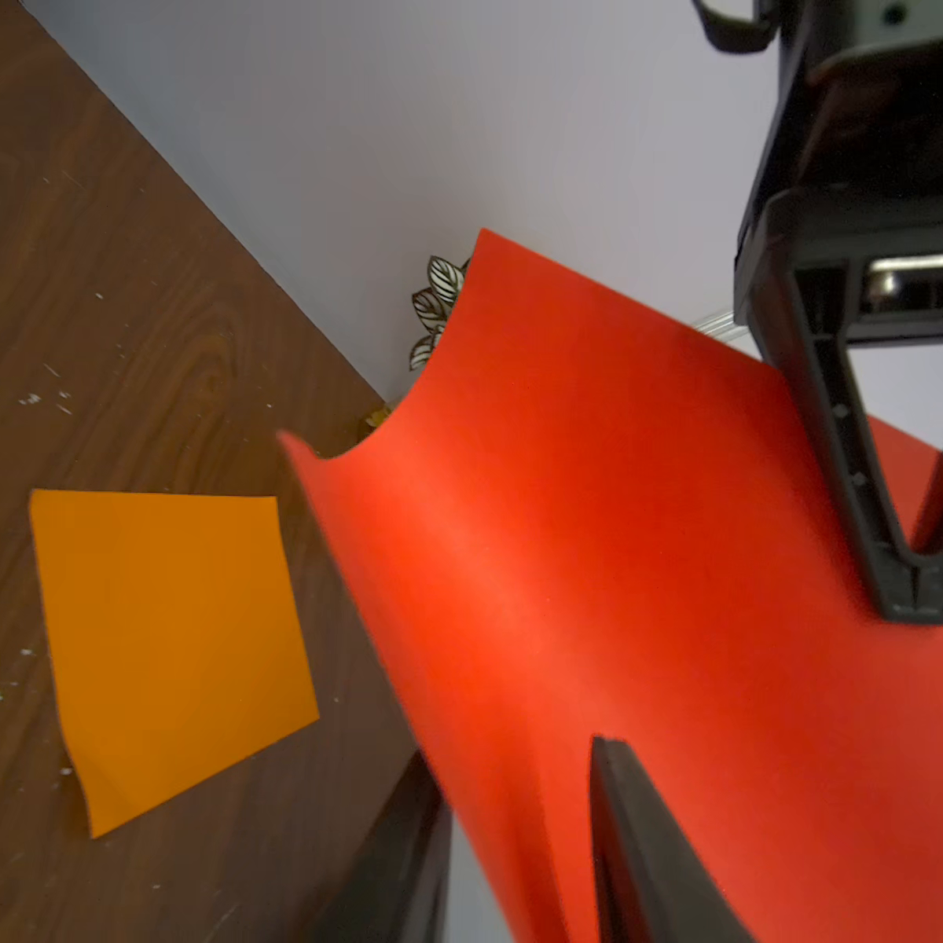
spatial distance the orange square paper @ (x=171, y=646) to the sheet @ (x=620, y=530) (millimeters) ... 388
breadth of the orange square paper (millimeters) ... 207
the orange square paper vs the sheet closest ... sheet
